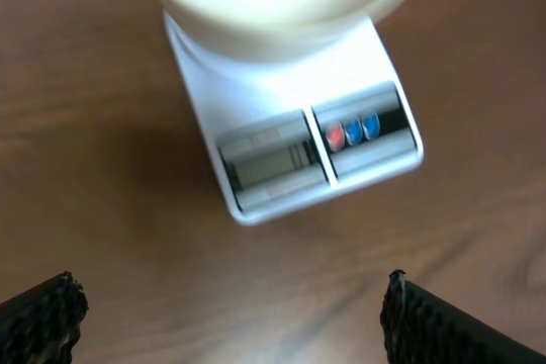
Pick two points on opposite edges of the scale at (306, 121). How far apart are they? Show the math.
Real size ≈ 15.2 cm
Edges: (198, 123), (388, 58)
Size in pixels = √((388 - 198)² + (123 - 58)²) = 201 px
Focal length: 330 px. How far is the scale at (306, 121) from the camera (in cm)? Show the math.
Depth = focal length × real size / size in pixels = 330 × 15.2 / 201 = 25.0 cm
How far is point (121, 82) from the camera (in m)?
0.257
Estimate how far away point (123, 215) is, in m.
0.236
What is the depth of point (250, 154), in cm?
23.0
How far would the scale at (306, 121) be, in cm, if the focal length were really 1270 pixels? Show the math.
Depth = focal length × real size / size in pixels = 1270 × 15.2 / 201 = 96.0 cm
